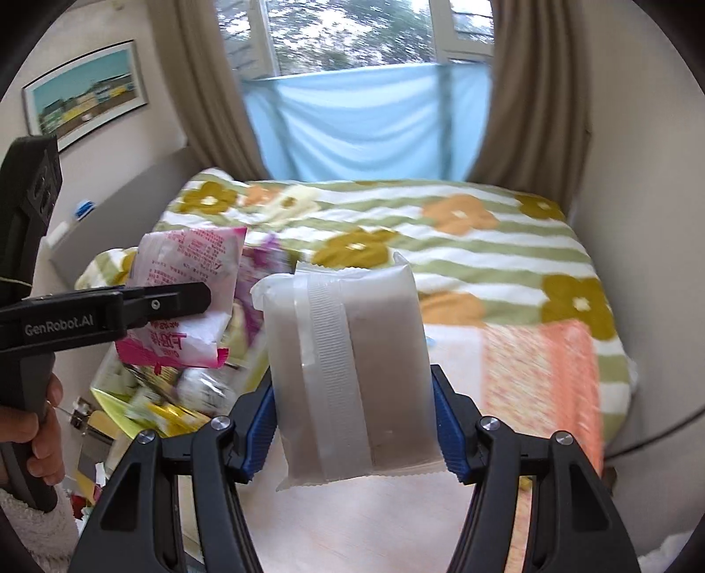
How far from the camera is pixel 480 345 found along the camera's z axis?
0.355 m

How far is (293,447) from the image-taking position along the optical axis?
9.1 centimetres

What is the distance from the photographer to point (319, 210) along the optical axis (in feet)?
3.461

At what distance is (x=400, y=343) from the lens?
0.318 ft

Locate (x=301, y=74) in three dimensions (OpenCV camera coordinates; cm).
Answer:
(-26.6, -118.0, 101.4)

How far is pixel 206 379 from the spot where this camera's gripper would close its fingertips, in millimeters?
221

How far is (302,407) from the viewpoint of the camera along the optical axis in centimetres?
9.2

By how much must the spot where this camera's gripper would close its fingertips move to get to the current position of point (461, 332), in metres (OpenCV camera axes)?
(0.161, 0.009, 0.248)

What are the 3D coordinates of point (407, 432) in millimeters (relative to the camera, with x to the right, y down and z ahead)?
(21, 49, 92)

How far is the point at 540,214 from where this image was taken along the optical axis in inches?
33.66

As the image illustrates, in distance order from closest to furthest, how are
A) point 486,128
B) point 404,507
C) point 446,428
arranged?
point 446,428 → point 404,507 → point 486,128

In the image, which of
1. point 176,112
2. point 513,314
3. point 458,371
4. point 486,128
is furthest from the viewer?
point 176,112

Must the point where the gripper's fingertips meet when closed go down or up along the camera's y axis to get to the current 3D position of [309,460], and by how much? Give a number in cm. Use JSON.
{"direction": "down", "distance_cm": 2.4}

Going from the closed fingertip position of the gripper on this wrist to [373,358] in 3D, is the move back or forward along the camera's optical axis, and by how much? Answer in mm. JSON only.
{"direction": "back", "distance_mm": 34}

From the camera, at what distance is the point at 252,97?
1121mm

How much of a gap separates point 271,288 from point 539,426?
0.350m

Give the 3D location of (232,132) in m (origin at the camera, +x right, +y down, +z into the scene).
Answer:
(-0.659, -0.929, 1.165)

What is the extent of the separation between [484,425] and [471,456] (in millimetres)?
12

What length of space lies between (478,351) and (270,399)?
33.2 cm

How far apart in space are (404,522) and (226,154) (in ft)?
5.561

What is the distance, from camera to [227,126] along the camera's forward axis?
1.128 m

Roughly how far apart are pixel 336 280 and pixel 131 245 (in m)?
1.448

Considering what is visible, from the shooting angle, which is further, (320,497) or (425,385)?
(320,497)

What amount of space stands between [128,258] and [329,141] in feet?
3.824

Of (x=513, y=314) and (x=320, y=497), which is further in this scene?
(x=513, y=314)

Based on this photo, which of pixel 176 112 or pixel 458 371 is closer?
pixel 458 371

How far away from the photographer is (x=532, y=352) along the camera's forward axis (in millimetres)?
328
